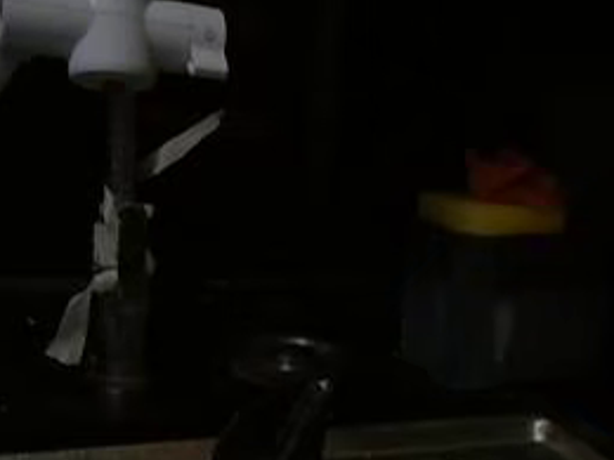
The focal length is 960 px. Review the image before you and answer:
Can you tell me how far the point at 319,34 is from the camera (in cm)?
60.2

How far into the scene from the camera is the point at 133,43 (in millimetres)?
365

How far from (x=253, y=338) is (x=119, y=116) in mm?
166

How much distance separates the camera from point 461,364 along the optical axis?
0.60 metres

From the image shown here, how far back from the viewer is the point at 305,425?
8.9 cm

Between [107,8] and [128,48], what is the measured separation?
0.62 inches

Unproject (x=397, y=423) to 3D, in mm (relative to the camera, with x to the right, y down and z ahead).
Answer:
(55, 115, 563)

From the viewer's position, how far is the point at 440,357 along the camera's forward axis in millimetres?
604

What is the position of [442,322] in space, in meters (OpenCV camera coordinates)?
(0.087, 0.058, 0.599)

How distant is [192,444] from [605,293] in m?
0.28

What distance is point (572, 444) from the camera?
1.810 feet

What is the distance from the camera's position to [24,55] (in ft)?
1.20

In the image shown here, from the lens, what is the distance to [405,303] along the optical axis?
2.054 feet

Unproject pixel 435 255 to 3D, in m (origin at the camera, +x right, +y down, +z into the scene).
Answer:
(0.082, 0.016, 0.597)

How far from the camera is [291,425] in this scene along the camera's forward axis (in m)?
0.09

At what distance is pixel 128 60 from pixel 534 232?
0.995 ft

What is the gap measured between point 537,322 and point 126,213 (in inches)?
10.27
